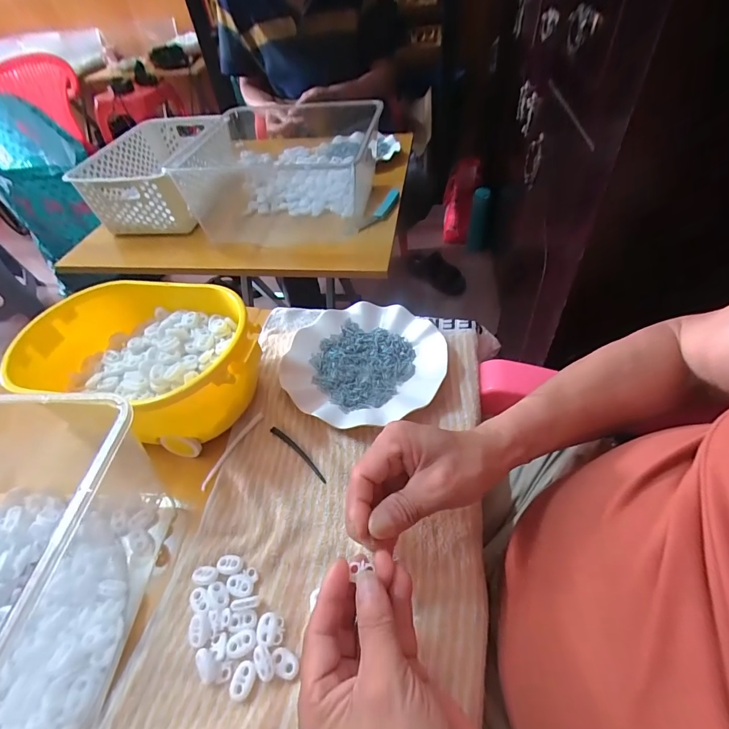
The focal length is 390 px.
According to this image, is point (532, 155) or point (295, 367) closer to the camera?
point (295, 367)

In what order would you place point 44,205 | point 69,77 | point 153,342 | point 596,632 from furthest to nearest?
1. point 69,77
2. point 44,205
3. point 153,342
4. point 596,632

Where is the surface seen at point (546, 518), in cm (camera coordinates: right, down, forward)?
(13.5, 11.4, 29.3)

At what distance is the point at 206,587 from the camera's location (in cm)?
32.0

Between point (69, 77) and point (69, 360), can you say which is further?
point (69, 77)

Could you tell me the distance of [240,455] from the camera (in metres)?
0.406

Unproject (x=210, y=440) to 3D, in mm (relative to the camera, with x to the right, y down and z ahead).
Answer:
(-161, 79, 412)

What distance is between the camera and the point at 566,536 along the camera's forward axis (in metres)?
0.269

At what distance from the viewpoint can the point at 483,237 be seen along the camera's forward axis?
1.413 metres

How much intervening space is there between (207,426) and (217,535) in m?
0.102

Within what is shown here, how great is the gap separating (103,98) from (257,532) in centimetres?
204.4

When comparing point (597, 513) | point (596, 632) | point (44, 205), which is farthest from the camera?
point (44, 205)

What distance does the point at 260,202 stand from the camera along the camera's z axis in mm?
775

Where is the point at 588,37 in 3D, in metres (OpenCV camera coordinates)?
(0.258, -0.378, 0.455)

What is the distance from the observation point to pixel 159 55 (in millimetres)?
1667

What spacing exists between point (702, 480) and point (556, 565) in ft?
0.330

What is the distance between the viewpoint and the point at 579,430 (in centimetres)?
33.8

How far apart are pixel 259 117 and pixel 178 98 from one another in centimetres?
105.8

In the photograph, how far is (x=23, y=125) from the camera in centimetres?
109.7

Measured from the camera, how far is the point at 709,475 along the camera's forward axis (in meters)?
0.230

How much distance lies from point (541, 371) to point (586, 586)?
0.854ft

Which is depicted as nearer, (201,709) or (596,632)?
(596,632)

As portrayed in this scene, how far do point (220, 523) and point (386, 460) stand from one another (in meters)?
0.183
